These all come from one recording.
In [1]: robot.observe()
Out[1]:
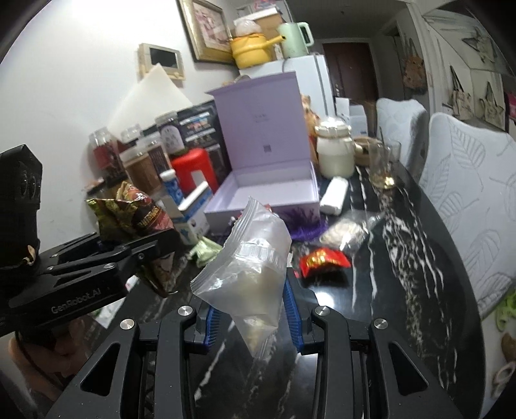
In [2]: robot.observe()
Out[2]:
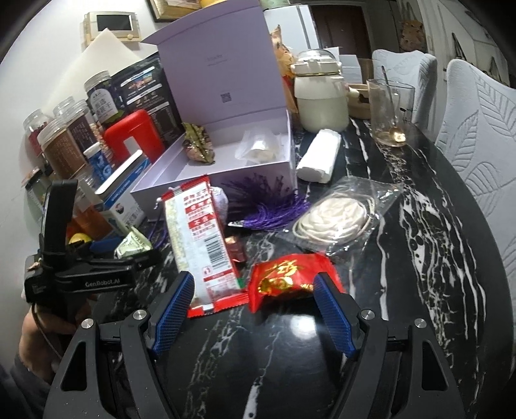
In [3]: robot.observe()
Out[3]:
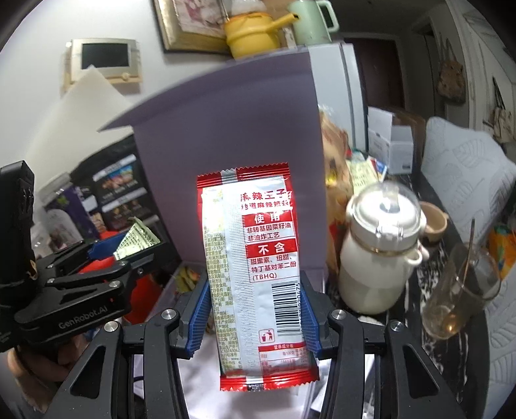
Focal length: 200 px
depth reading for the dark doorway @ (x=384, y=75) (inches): 91.6
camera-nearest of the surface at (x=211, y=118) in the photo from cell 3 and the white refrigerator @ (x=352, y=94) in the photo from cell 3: surface at (x=211, y=118) in the photo from cell 3
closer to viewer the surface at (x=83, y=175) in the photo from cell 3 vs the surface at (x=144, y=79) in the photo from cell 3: surface at (x=83, y=175) in the photo from cell 3
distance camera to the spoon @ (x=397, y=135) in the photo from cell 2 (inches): 9.6
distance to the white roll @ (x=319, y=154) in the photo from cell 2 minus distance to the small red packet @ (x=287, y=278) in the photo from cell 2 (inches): 4.8
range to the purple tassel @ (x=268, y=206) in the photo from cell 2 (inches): 8.5
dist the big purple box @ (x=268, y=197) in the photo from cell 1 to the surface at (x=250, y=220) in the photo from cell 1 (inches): 14.7
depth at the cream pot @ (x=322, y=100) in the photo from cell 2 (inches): 10.8
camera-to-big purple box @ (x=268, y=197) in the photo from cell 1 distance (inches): 19.2
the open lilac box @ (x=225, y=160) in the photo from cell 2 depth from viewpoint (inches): 13.4
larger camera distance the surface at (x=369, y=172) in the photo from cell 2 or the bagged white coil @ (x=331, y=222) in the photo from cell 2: surface at (x=369, y=172) in the photo from cell 2
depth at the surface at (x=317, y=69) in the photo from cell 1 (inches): 32.4
